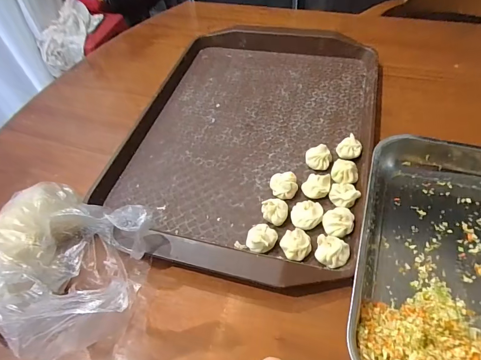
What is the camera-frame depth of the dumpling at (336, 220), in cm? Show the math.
Edge pixels: (321, 222), (354, 222)
True size parallel to the image plane ≈ 3.2 cm
Size in pixels = 354 - 321 = 33 px
Focal length ≈ 320 px
Distance from the camera = focal length * true size / size in pixels = 320 * 3.2 / 33 = 31.0 cm
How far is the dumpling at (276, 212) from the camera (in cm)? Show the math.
Edge pixels: (274, 198), (274, 225)
True size parallel to the image plane ≈ 2.9 cm
Size in pixels = 225 - 198 = 27 px
Distance from the camera = focal length * true size / size in pixels = 320 * 2.9 / 27 = 34.4 cm
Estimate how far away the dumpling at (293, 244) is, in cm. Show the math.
Edge pixels: (295, 228), (295, 261)
True size parallel to the image plane ≈ 3.2 cm
Size in pixels = 261 - 228 = 33 px
Distance from the camera = focal length * true size / size in pixels = 320 * 3.2 / 33 = 31.0 cm
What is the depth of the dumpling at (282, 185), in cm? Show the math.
Edge pixels: (269, 186), (298, 186)
True size parallel to the image plane ≈ 3.2 cm
Size in pixels = 298 - 269 = 29 px
Distance from the camera = focal length * true size / size in pixels = 320 * 3.2 / 29 = 35.3 cm
